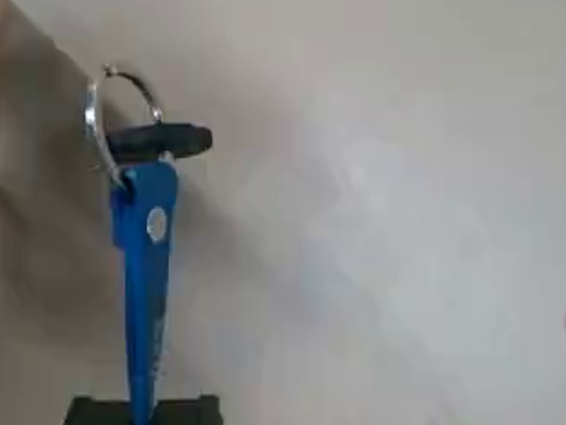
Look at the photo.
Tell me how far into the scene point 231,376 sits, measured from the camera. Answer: 33.8 centimeters
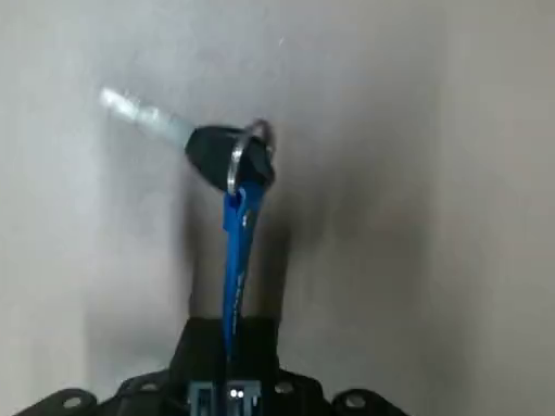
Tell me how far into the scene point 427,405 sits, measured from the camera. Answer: 18.8 centimeters
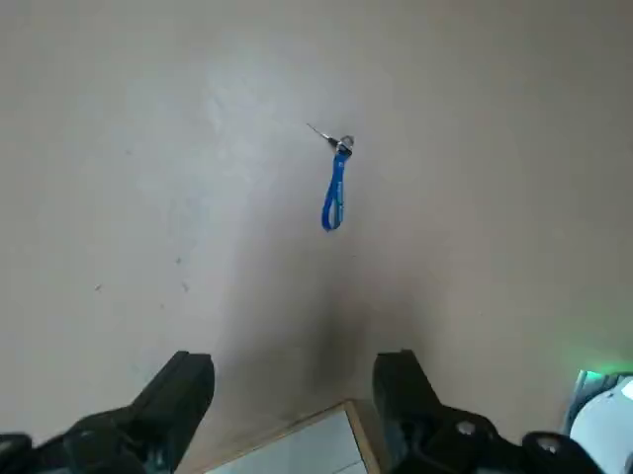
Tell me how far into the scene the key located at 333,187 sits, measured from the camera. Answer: 48.8 centimeters
